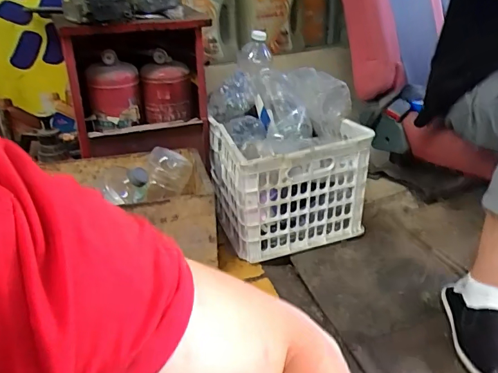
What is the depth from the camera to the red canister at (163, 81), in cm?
111.6
